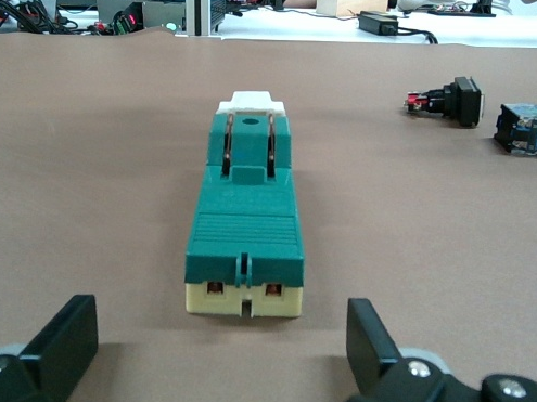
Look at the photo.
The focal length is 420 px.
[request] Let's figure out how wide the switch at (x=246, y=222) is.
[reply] 4.2 centimeters
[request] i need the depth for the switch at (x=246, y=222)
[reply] 16.7 centimeters
